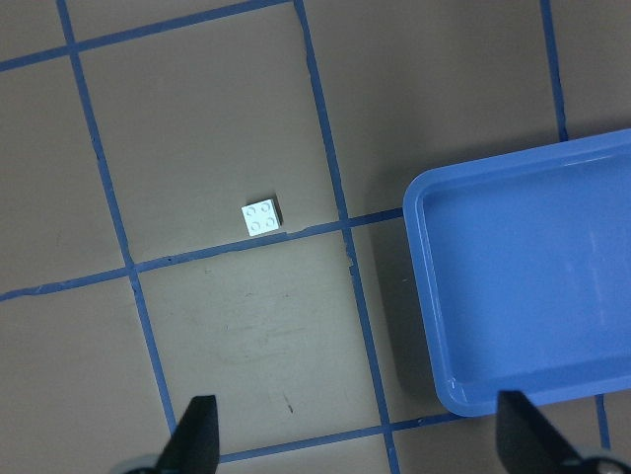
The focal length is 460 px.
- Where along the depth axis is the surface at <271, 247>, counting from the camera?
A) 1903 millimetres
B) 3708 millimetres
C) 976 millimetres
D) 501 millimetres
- D) 501 millimetres
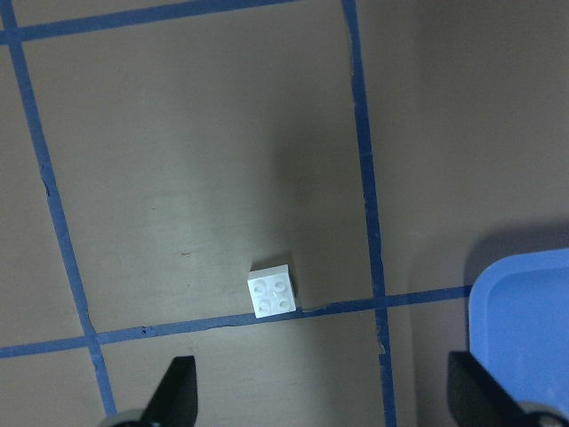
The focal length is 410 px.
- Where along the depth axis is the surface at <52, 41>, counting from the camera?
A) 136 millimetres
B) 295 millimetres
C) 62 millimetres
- B) 295 millimetres
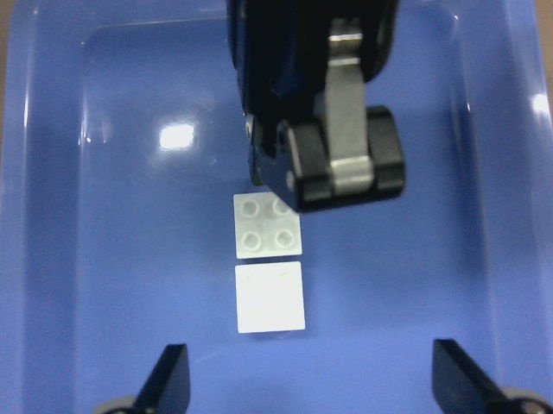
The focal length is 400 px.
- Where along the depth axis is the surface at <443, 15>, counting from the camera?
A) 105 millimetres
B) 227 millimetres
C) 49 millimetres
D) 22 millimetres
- B) 227 millimetres
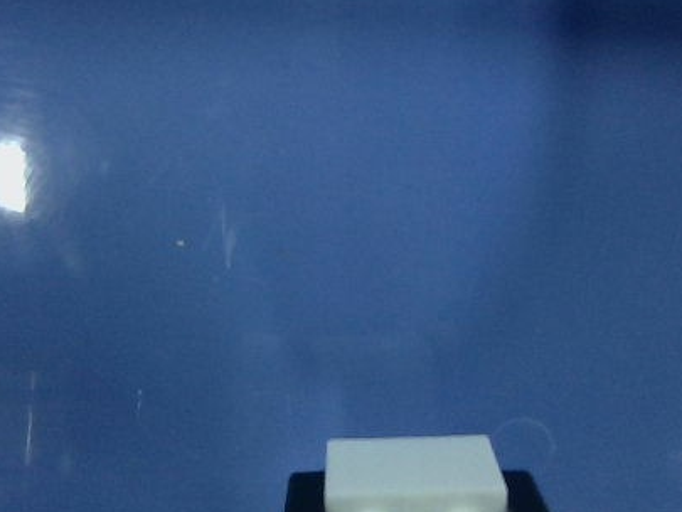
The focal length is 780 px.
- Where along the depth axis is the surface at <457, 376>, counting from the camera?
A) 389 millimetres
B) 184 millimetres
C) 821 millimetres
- B) 184 millimetres
